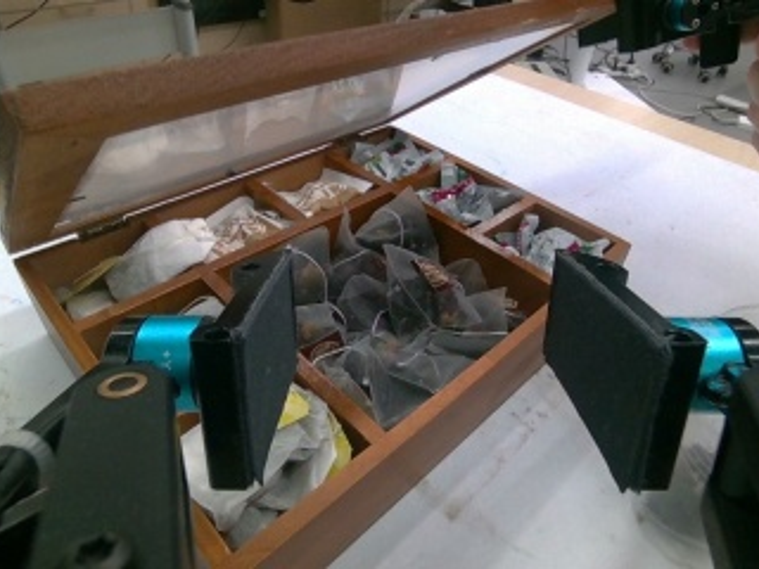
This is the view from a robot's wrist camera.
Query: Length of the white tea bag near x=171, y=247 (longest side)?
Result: 2.2 inches
